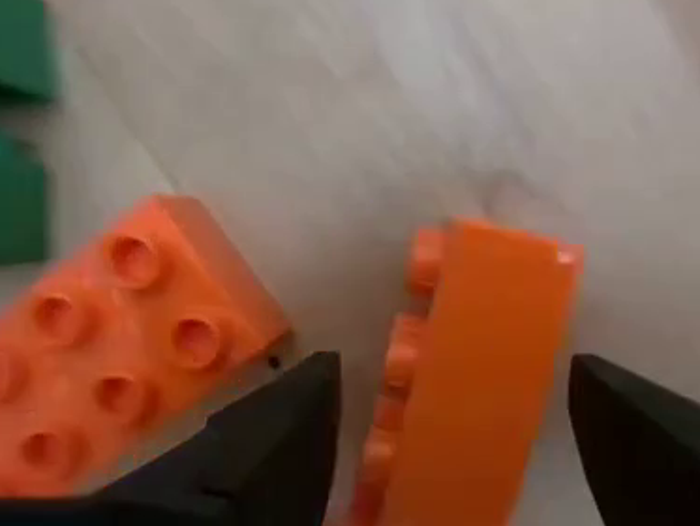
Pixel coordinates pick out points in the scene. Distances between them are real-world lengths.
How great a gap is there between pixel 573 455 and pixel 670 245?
0.145 feet

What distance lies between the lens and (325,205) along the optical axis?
4.53 inches

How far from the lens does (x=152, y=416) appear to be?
10.1cm

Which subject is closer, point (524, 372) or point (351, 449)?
point (524, 372)

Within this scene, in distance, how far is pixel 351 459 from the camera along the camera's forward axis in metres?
0.117

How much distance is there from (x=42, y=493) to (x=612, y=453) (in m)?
0.091

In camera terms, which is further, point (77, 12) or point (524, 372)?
point (77, 12)

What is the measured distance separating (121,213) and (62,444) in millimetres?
43

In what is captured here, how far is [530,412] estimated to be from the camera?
0.078m

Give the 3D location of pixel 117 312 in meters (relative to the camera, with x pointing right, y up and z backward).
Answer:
(-0.037, -0.008, -0.099)

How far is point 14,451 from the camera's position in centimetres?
10.3

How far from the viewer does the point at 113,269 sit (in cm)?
9.9

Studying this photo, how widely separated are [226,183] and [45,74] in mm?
38

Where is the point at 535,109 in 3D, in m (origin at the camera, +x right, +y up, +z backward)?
(0.034, 0.028, -0.109)

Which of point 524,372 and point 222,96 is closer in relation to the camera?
point 524,372

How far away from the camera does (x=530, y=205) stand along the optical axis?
0.362 feet

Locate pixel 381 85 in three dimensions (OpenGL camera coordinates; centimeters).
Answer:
(0.6, 3.3, -11.2)

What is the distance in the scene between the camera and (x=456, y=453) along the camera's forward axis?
0.080 m

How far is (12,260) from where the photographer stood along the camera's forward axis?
0.112m

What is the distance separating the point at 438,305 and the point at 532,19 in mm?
61

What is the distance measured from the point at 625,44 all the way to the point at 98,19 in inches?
3.84
